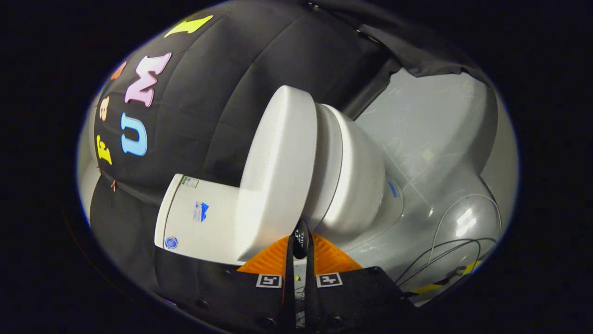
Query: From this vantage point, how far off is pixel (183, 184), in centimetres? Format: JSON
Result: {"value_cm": 48.3}
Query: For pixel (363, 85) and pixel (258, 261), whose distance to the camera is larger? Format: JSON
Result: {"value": "pixel (363, 85)"}
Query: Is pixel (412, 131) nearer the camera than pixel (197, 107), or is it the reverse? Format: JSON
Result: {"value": "pixel (412, 131)"}
